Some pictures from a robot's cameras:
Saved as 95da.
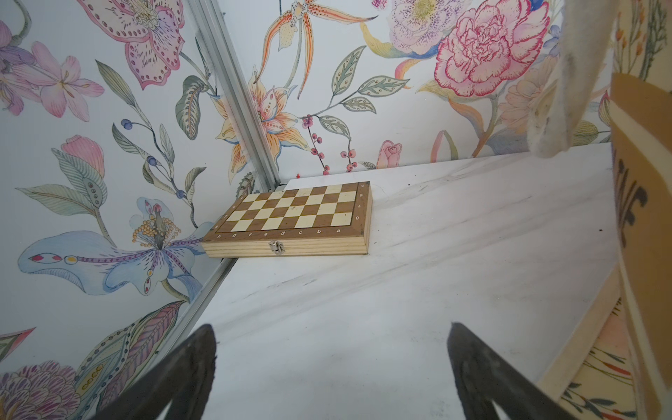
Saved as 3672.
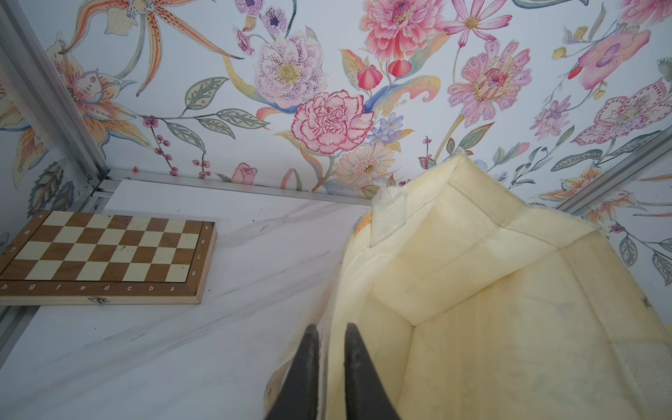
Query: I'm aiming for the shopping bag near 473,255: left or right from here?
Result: Right!
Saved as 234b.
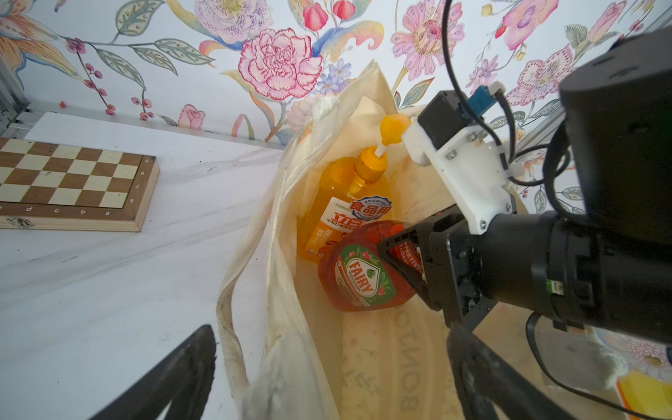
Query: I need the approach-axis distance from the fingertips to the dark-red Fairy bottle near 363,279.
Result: About 139 mm.
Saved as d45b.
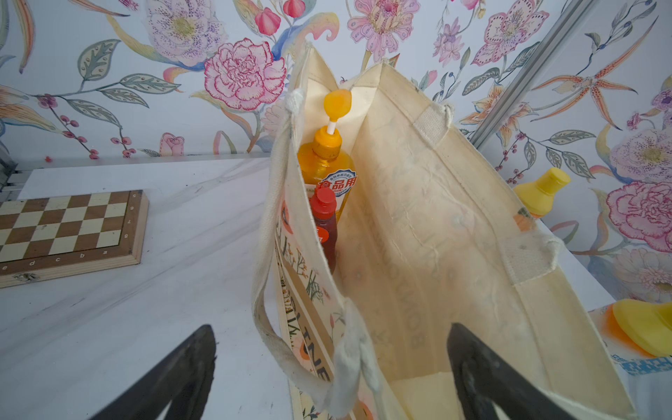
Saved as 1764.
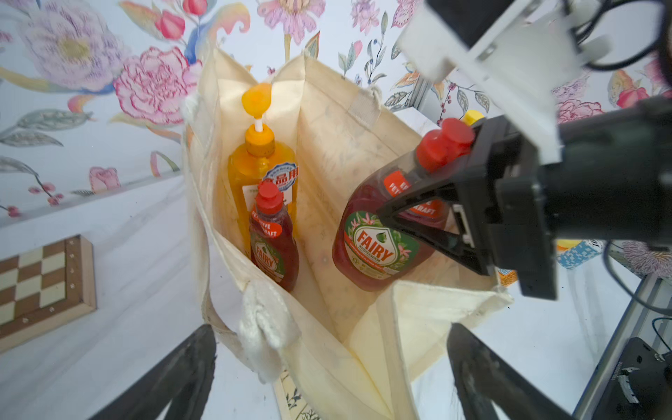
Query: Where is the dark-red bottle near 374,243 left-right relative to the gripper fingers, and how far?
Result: Around 38 mm right.
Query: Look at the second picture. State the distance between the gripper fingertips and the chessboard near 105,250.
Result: Looks like 403 mm.
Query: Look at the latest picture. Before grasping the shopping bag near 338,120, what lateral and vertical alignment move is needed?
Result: Needs 7 mm right and 45 mm up to point at the shopping bag near 338,120.
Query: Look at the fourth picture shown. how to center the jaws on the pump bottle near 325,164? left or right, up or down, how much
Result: That's 8 mm left and 1 mm up.
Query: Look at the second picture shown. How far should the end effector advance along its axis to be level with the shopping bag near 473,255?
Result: Roughly 128 mm ahead of the tips.
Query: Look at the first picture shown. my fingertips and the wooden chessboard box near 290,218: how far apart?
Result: 250 mm in a straight line.
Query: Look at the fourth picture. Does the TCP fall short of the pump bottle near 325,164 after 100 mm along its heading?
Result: Yes
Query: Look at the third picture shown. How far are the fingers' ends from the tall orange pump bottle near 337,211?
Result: I estimate 209 mm.
